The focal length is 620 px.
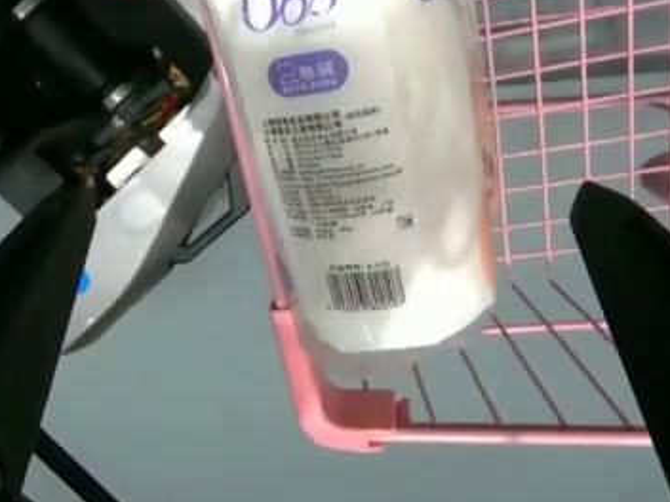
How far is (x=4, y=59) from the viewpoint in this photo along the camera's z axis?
70.0 cm

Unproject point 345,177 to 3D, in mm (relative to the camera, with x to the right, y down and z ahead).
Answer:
(3, -23, 197)

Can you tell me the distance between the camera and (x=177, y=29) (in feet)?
2.319

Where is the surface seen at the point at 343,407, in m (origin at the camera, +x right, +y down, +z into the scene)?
(0.003, 0.074, 0.297)

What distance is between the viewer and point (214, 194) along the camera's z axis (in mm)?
845

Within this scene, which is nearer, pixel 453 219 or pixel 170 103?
pixel 453 219

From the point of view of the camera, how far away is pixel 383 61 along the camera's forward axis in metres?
0.184

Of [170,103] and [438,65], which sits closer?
[438,65]

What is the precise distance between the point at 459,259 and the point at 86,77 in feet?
2.113

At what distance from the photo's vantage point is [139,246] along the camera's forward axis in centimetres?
77.8

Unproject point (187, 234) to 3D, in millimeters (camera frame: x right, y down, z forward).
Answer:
(-201, -22, 825)

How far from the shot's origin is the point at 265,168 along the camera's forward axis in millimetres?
211

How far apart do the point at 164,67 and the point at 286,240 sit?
588mm

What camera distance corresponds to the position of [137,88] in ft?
2.445

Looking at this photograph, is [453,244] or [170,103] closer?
[453,244]

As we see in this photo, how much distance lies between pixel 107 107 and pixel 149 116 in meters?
0.053

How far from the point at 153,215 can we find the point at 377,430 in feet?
1.785

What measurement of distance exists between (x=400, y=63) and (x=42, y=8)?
0.657m

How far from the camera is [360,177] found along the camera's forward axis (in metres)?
0.197

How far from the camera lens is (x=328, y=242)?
21.1 cm

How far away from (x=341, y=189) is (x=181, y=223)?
24.78 inches
